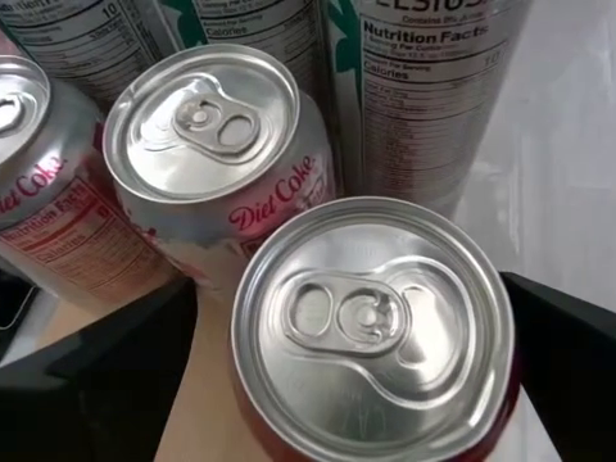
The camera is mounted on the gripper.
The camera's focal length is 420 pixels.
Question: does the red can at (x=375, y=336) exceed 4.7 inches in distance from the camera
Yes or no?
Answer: No.

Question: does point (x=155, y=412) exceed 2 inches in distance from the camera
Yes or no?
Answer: Yes.

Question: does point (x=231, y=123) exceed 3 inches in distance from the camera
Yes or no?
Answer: Yes.

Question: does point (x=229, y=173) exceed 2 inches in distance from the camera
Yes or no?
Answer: Yes.

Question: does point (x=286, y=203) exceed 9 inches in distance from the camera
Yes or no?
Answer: No.

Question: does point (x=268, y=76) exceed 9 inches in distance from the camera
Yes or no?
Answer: No.

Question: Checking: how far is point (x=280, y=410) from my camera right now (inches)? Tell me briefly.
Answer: Approximately 3.2 inches.

